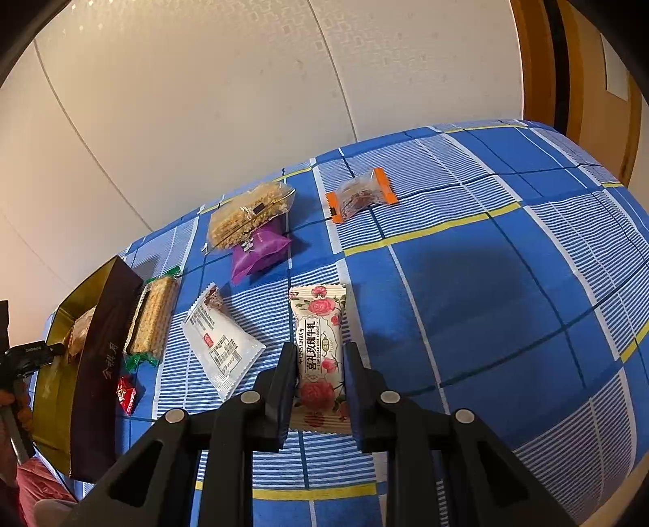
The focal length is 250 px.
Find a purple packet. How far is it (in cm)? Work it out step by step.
Pixel: (267, 246)
Edges: (249, 238), (265, 268)
Size in the image = sqrt((265 - 249)^2 + (268 - 238)^2) = 34 px
Physical size ≈ 2.6 cm
Depth = focal length * physical size / size in the image = 250 * 2.6 / 34 = 19.1 cm
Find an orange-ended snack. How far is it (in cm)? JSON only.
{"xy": [368, 189], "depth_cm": 19.3}
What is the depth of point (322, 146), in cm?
32.8
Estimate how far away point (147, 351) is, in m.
0.175
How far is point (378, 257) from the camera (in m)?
0.174
